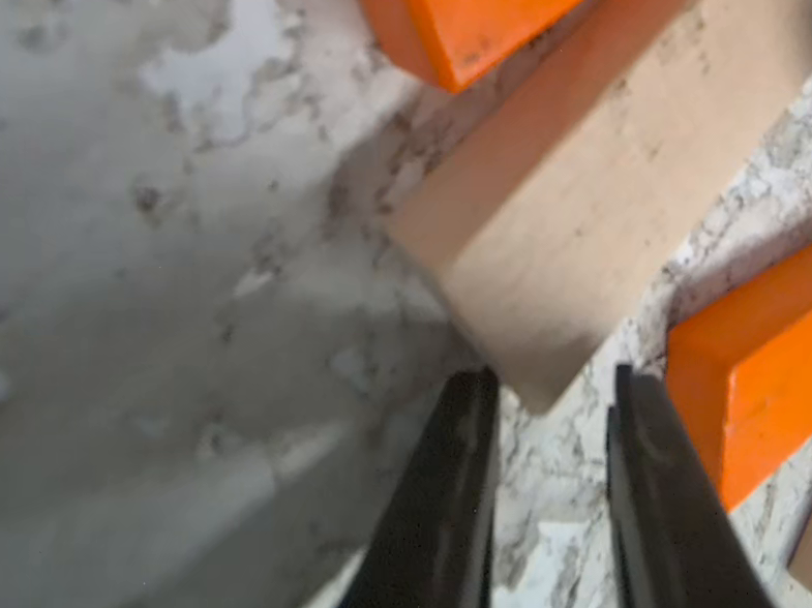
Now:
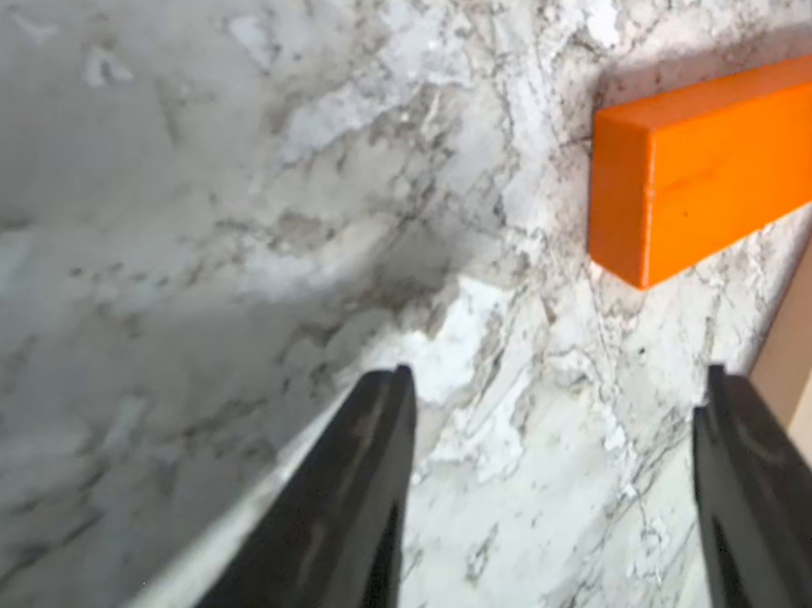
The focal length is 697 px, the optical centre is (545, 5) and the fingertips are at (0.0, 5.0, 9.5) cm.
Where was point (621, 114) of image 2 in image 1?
[697, 334]
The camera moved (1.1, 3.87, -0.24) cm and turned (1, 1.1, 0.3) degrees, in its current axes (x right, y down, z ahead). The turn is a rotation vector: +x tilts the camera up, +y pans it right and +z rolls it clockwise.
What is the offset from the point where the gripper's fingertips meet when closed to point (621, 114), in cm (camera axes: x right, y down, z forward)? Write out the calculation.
Same point in image 1: (697, 334)
Lens distortion: small
Without the rotation = (697, 334) rotated by (-1, -1.1, -0.3) degrees = (686, 347)
Shift in y = 347 - 114 = 233 px
Pixels from centre = 347 - 5 = 342 px
Depth = (focal length × move down - pixels from centre × move ahead) / shift = (697 × 3.87 - 342 × (-0.24)) / 233 = (2697.39 - (-82.08)) / 233 = 2779.47 / 233 = 11.9 cm
Right of the camera ≈ 1.3 cm
Down from the camera ≈ 1.7 cm
From the fingertips = (right, down, depth) - fingertips = (1.3, 1.7, 11.9) - (0.0, 5.0, 9.5) = (1.3, -3.3, 2.4) cm
If I closed now, would that point be between the fingertips? no
